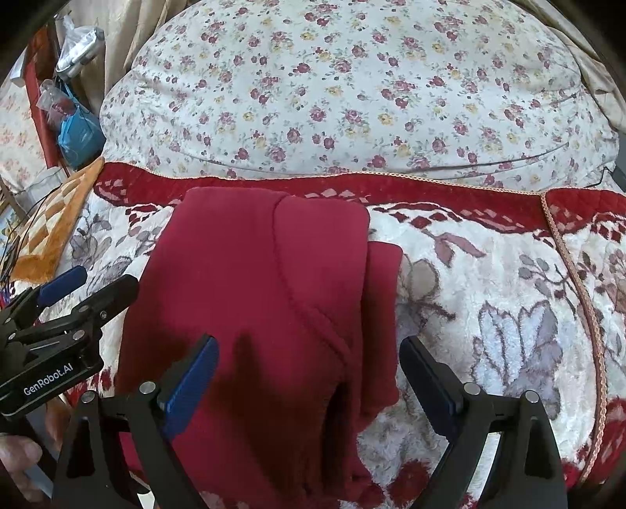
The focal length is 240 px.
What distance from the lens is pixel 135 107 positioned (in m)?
0.446

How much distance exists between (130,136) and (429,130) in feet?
2.543

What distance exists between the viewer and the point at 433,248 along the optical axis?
0.242m

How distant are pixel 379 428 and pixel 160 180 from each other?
63.1cm

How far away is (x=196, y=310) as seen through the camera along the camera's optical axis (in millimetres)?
151

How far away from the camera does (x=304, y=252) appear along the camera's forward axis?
164 mm

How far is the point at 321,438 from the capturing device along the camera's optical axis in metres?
0.106

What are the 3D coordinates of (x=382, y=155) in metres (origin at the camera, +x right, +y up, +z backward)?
(0.129, 0.202, -0.376)

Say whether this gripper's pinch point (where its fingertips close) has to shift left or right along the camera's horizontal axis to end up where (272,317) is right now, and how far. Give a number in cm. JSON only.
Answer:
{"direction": "left", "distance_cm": 2.2}

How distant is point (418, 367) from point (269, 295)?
0.312ft

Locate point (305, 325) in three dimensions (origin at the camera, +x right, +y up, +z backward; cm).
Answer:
(-0.2, -3.1, -13.1)

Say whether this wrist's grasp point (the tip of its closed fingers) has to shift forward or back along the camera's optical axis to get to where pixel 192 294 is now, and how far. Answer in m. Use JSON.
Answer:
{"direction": "forward", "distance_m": 0.030}

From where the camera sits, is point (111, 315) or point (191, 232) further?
point (191, 232)

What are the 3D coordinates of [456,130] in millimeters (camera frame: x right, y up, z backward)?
(263, 249, -317)

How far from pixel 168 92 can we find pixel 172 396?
703 millimetres

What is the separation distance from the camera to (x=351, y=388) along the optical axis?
118 millimetres

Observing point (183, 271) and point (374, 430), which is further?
point (183, 271)

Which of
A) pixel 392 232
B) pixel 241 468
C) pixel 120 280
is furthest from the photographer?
pixel 392 232

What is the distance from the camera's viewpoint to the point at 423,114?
32.5 cm

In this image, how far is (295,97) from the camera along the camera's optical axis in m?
0.365

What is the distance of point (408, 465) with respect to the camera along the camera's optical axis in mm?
115

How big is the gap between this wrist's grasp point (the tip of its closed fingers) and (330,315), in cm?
1.6

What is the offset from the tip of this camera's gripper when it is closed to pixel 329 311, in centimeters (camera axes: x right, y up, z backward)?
(1.1, 1.3, -0.7)

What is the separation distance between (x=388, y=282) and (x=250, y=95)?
463mm

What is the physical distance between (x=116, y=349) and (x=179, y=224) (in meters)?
0.163

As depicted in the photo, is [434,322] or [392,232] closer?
[434,322]

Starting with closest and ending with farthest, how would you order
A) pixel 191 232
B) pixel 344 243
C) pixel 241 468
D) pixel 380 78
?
pixel 241 468 → pixel 344 243 → pixel 191 232 → pixel 380 78
